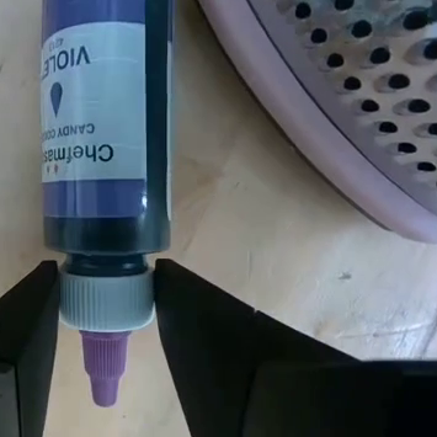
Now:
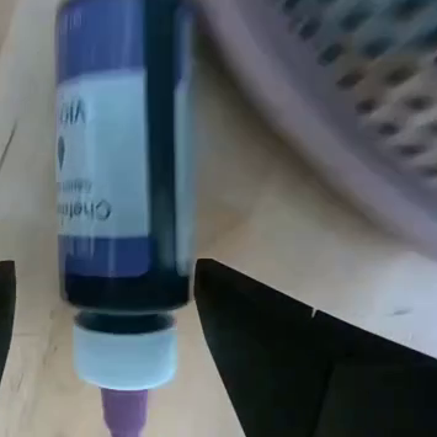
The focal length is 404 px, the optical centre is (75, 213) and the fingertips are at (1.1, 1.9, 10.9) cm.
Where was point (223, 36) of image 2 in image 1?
[214, 3]
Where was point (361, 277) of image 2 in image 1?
[315, 241]
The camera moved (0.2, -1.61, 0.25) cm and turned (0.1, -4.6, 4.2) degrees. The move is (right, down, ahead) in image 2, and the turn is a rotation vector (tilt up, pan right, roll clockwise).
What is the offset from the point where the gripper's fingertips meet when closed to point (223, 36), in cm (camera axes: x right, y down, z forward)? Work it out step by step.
Same point in image 1: (214, 3)
Lens distortion: small
Without the rotation = (214, 3) rotated by (-0.1, 4.6, -4.2) degrees = (235, -14)
Parallax in y = -14 - 36 = -50 px
Pixels from centre = -14 - 213 = -227 px
Depth = (focal length * move down - pixels from centre * move ahead) / parallax = (404 * (-1.61) - (-227) * 0.25) / (-50) = (-650.44 - (-56.75)) / (-50) = -593.69 / (-50) = 11.9 cm
Right of the camera = (x - centre x) * depth / focal length = (223 - 75) * 11.9 / 404 = 4.4 cm
Down from the camera = (y - centre y) * depth / focal length = (36 - 213) * 11.9 / 404 = -5.2 cm
Offset = (right, down, depth) - fingertips = (4.4, -5.2, 11.9) - (1.1, 1.9, 10.9) = (3.3, -7.1, 1.0) cm
Between the fingers? no
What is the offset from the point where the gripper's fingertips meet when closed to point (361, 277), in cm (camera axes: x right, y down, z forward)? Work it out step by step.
Same point in image 1: (315, 241)
Lens distortion: small
Without the rotation = (315, 241) rotated by (-0.1, 4.6, -4.2) degrees = (363, 223)
Parallax in y = 223 - 277 = -54 px
Pixels from centre = 223 - 213 = 10 px
Depth = (focal length * move down - pixels from centre * move ahead) / parallax = (404 * (-1.61) - 10 * 0.25) / (-54) = (-650.44 - 2.5) / (-54) = -652.94 / (-54) = 12.1 cm
Right of the camera: about 8.7 cm
Down from the camera: about 2.0 cm
Offset = (right, down, depth) - fingertips = (8.7, 2.0, 12.1) - (1.1, 1.9, 10.9) = (7.6, 0.1, 1.2) cm
Between the fingers? no
